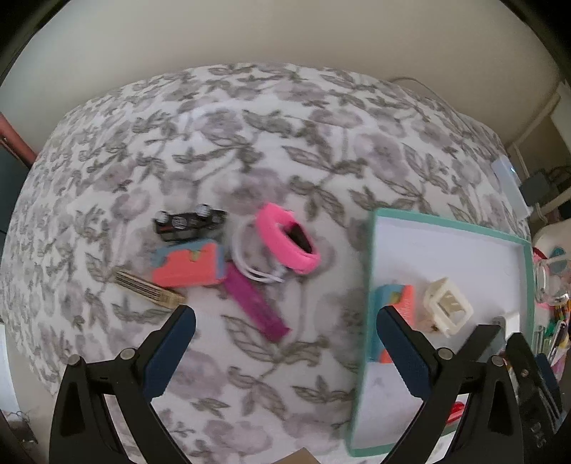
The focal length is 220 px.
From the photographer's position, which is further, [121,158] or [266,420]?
[121,158]

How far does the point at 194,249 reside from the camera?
0.182 metres

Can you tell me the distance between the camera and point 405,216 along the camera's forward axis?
0.186 metres

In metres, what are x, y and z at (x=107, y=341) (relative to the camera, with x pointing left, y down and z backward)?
(0.206, 0.112, -0.175)

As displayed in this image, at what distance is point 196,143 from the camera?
0.243 m

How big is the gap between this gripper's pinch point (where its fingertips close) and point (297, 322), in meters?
0.066

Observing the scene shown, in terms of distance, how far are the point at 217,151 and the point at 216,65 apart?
0.843 feet

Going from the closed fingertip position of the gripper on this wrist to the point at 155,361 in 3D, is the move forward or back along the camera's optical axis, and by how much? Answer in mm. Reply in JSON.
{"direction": "back", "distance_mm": 67}

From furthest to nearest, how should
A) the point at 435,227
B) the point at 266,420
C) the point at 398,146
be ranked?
the point at 398,146, the point at 435,227, the point at 266,420

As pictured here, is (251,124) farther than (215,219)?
Yes

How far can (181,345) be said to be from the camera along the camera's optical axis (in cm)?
8.7

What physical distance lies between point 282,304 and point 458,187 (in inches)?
10.98

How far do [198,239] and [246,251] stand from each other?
47mm

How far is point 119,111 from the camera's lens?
0.290 meters

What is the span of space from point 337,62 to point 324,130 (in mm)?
224

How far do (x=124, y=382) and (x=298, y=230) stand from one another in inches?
6.83

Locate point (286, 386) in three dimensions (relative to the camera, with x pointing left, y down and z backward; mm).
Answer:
(-2, 127, -169)

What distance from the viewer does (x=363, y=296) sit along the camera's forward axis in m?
0.191

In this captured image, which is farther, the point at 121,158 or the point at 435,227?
the point at 121,158

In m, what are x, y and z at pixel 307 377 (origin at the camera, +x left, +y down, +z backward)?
(-0.021, 0.119, -0.171)

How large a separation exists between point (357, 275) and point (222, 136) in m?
0.226

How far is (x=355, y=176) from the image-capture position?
0.741 ft

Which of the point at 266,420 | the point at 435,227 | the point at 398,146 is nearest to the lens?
the point at 266,420

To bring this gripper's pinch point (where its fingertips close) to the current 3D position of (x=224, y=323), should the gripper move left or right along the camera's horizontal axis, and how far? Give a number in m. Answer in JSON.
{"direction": "left", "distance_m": 0.055}

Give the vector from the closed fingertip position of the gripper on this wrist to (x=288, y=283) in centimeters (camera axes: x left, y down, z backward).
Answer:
(-0.4, 0.0, -6.5)

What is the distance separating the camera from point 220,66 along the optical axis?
12.02 inches

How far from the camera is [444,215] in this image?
214 millimetres
